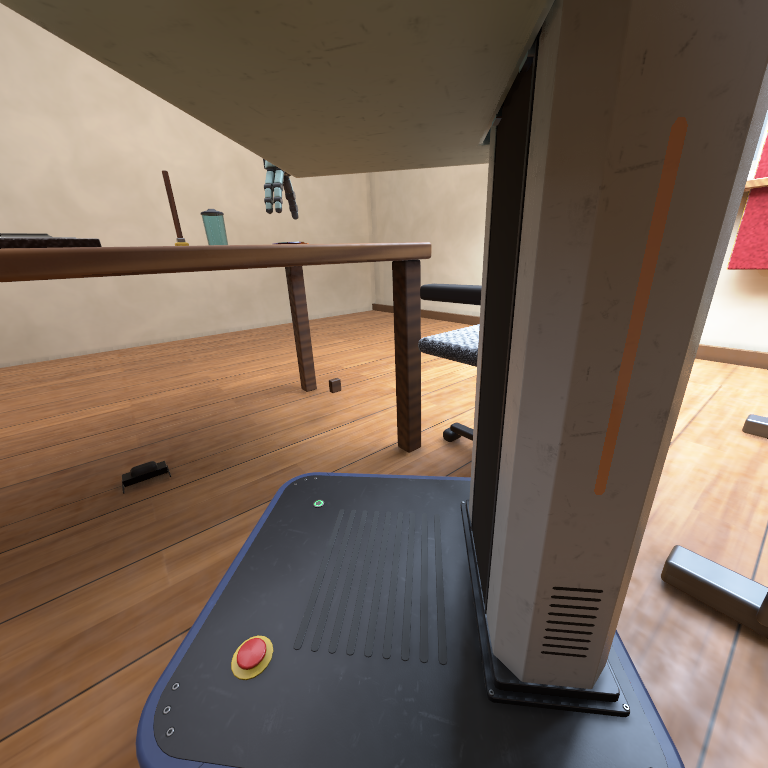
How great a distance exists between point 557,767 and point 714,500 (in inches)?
41.28

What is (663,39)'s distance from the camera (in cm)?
17.1

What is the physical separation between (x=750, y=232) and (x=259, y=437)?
2.762 metres

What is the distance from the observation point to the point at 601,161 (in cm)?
19.3

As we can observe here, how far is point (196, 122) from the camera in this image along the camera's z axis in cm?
307.9

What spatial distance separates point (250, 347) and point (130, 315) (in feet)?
3.968

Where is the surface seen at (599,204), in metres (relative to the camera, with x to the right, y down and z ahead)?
(0.127, -0.105, 0.199)

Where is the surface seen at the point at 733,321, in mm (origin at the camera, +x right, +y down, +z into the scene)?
(2132, -381, 2067)

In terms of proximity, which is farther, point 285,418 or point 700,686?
point 285,418

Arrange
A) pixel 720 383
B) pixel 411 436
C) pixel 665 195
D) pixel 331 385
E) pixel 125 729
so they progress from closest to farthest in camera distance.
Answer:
pixel 665 195 → pixel 125 729 → pixel 411 436 → pixel 331 385 → pixel 720 383

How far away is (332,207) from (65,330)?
2.926 m

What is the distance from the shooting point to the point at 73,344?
9.648 feet

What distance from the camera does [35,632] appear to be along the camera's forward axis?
70.7 centimetres

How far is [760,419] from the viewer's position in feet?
4.254

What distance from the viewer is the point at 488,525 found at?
40.9 cm

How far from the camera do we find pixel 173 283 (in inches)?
129.03

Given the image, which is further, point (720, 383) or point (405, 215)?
point (405, 215)

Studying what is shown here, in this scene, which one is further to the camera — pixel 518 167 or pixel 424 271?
pixel 424 271

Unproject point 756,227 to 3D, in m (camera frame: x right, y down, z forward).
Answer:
(2.000, -0.840, 1.820)

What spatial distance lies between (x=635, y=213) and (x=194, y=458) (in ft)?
4.850

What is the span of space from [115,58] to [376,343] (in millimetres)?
2730

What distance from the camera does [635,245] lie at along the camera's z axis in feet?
0.670

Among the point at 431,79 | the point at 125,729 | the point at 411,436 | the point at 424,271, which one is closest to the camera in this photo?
the point at 431,79
